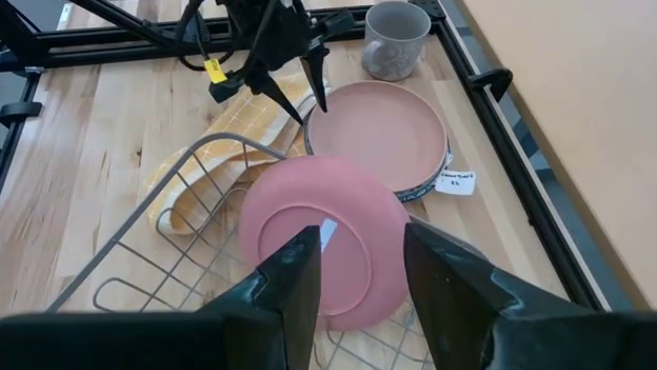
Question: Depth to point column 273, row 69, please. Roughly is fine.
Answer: 15 inches from the camera.

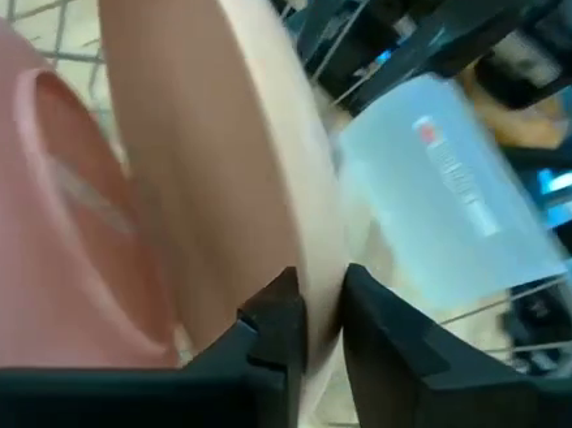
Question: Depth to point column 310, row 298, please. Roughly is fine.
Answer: 3 inches from the camera.

